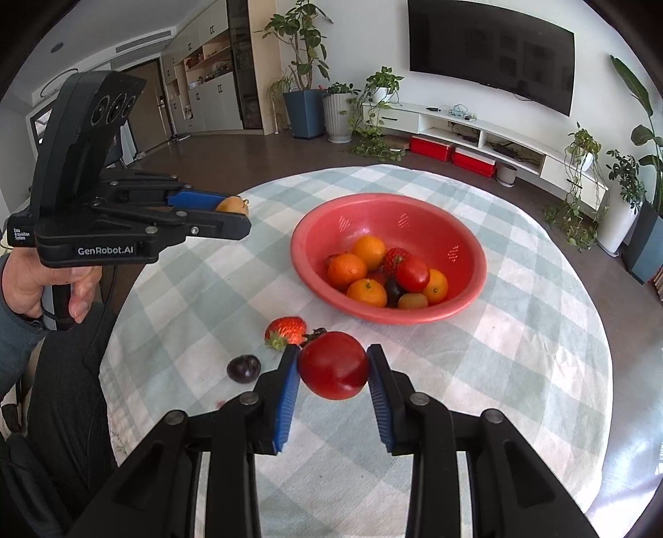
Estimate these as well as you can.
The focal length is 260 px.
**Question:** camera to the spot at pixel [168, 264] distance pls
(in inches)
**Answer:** 12.6 inches

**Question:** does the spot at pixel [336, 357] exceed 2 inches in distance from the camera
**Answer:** yes

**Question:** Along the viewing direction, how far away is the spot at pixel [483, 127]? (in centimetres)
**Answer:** 129.4 centimetres

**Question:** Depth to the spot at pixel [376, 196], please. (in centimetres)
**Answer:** 30.4 centimetres

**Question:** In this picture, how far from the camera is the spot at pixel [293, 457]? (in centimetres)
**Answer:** 16.2 centimetres

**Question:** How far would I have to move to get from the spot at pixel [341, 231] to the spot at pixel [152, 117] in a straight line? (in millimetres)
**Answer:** 6056 millimetres

